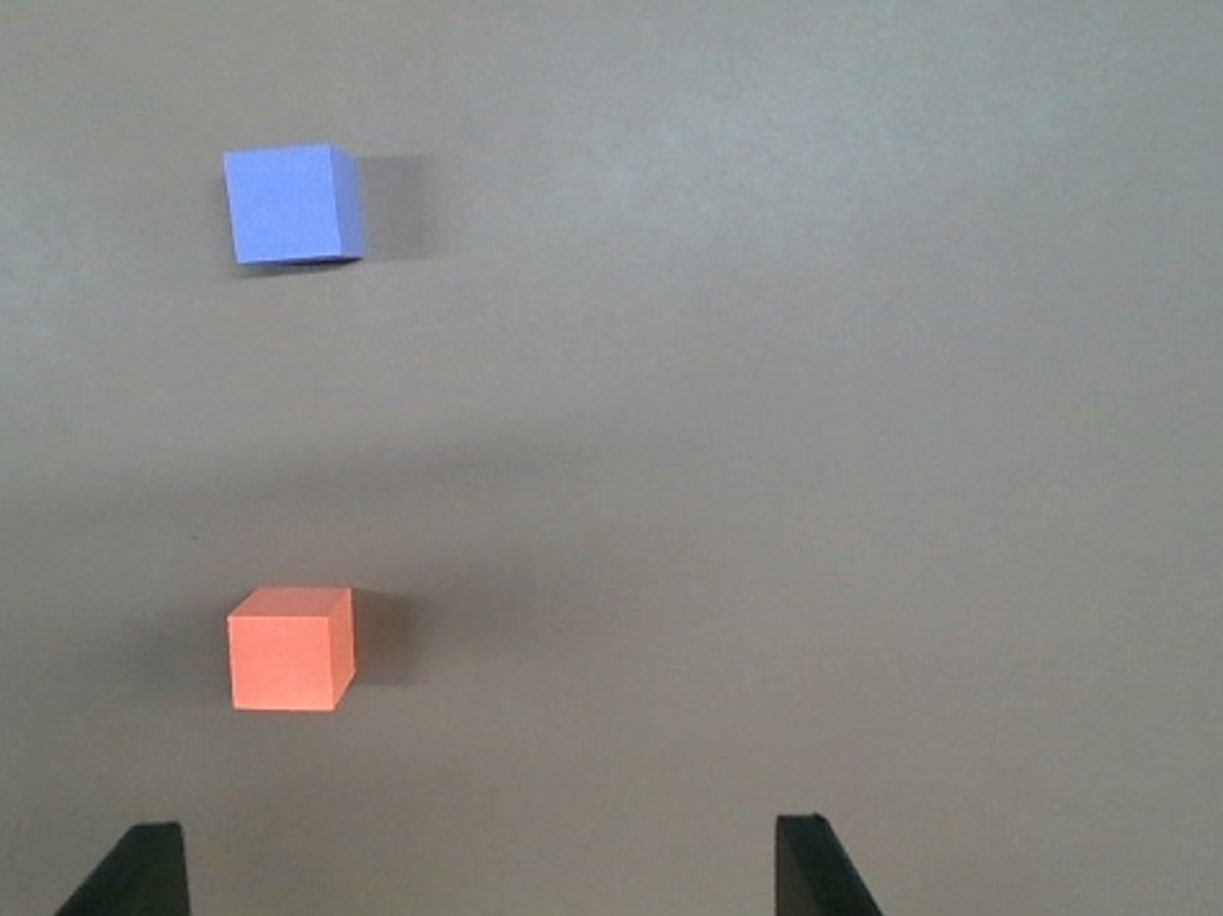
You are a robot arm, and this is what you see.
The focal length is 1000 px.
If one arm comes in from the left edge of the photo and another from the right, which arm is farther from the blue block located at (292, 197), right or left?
right
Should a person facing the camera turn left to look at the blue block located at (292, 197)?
no
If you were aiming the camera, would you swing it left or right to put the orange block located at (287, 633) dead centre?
left
